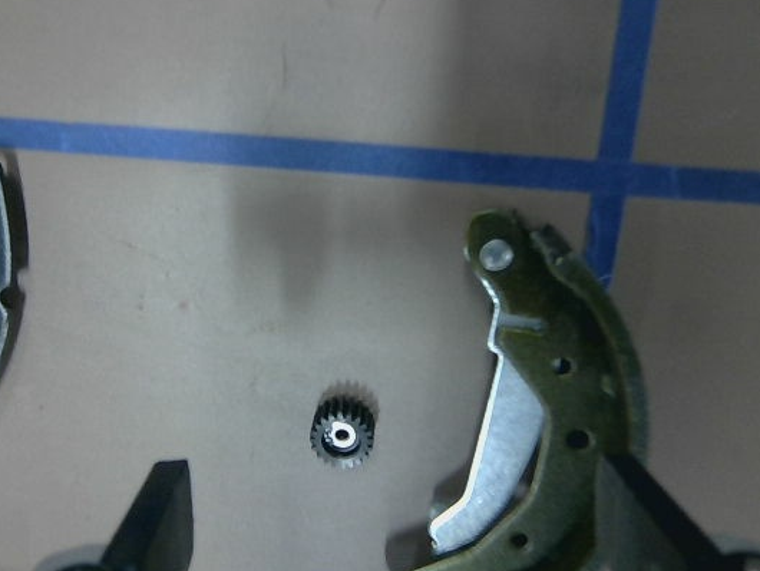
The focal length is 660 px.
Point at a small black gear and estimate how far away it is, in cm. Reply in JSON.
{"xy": [344, 423], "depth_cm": 22.3}
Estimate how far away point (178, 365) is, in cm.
23.1
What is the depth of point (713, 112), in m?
0.191
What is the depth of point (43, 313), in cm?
23.0
